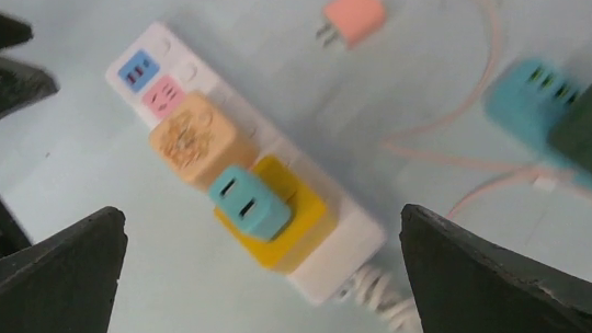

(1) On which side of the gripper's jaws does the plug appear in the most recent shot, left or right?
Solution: left
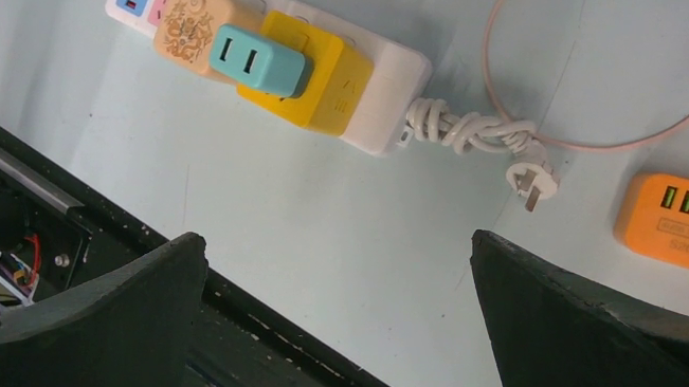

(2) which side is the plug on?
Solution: right
